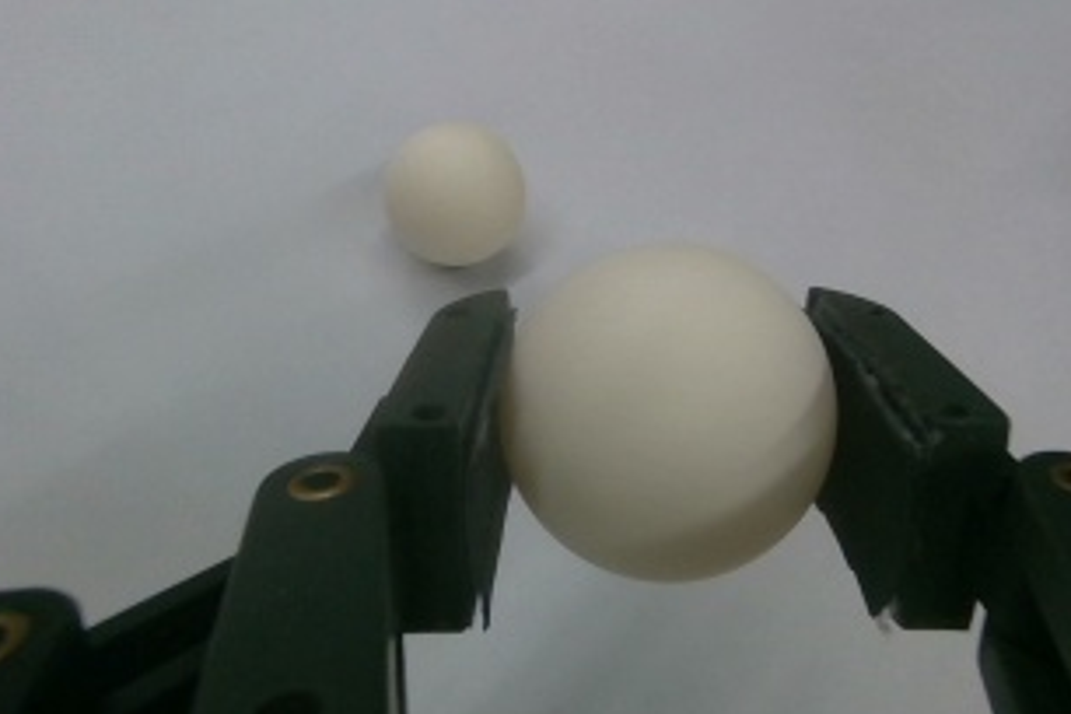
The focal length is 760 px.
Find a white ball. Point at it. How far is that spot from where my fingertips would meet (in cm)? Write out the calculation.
Where the fingertips would meet: at (649, 355), depth ≈ 11.4 cm
White ball: at (453, 180), depth ≈ 20.1 cm
Forward = object depth - fingertip depth = 20.1 - 11.4 = 8.7 cm
Right of the fingertips ≈ -4.4 cm
Down from the fingertips ≈ -4.0 cm
Straight-line distance = √(forward² + right² + down²) = √(8.7² + (-4.4)² + (-4.0)²) = 10.5 cm
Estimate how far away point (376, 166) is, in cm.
24.3
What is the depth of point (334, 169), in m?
0.238
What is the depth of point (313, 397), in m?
0.194
